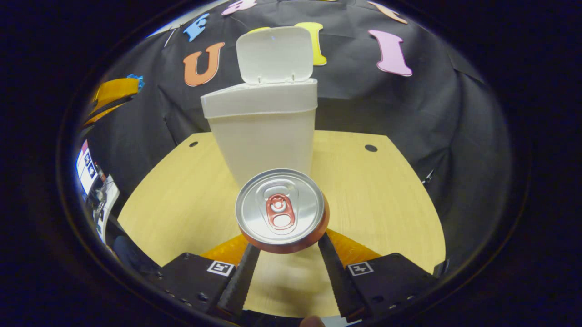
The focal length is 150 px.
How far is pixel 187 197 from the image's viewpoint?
0.356 m

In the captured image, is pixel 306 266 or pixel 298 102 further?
pixel 306 266

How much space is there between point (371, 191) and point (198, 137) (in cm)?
86.6

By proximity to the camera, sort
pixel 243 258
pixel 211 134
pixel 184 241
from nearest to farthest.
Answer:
1. pixel 243 258
2. pixel 184 241
3. pixel 211 134

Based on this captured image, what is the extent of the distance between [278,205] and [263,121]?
0.155 metres

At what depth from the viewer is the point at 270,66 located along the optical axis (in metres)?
0.270

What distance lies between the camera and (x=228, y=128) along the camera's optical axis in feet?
0.710

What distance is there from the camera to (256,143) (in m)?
0.235

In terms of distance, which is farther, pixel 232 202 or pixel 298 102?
pixel 232 202

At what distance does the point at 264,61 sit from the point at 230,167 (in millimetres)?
309

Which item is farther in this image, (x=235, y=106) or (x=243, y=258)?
(x=235, y=106)

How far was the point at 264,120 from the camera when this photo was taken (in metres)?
0.202

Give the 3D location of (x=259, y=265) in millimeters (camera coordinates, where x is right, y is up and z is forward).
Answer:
(-66, -219, 224)

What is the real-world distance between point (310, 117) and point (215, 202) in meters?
0.338

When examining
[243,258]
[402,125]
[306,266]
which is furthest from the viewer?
[402,125]

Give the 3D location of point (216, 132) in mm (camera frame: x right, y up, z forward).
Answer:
(-135, 73, 227)

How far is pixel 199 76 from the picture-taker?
1.641ft

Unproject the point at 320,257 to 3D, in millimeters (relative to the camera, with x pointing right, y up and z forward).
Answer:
(56, -201, 233)

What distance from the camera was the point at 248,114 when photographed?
0.638 ft

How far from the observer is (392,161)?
45.0 cm

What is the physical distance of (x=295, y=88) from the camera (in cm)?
16.6

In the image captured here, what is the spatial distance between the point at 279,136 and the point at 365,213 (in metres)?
0.282

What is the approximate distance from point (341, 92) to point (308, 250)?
61.7 cm
